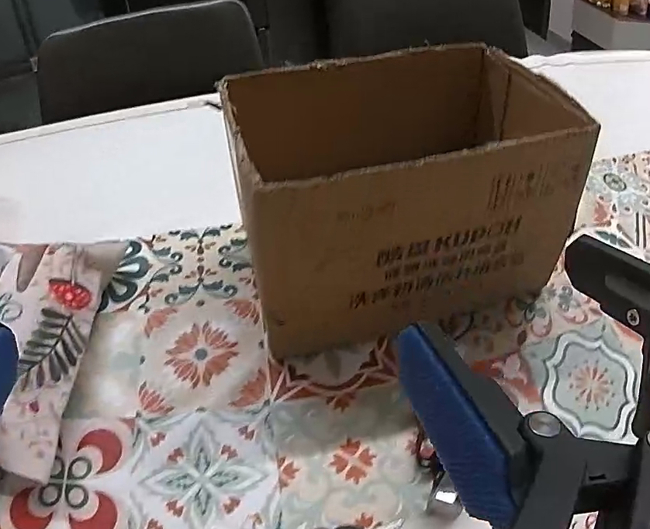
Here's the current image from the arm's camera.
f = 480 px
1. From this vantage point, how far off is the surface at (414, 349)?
0.113 metres
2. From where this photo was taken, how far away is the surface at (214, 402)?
0.306 metres
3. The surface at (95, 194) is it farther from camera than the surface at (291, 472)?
Yes
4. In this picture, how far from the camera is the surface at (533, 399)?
0.303 metres
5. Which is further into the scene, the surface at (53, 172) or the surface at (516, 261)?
The surface at (53, 172)
